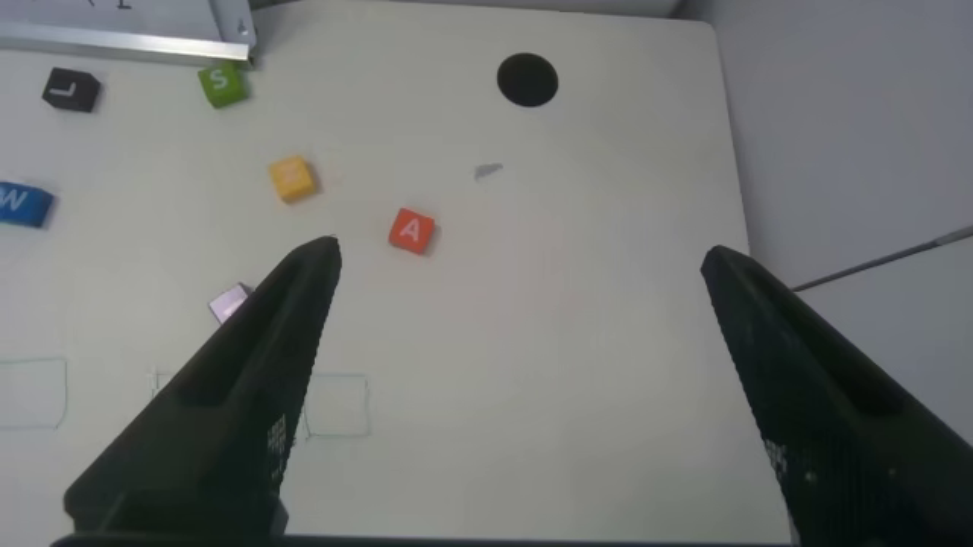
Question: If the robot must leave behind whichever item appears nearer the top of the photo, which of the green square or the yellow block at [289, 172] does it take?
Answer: the yellow block

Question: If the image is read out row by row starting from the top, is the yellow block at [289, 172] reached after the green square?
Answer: yes

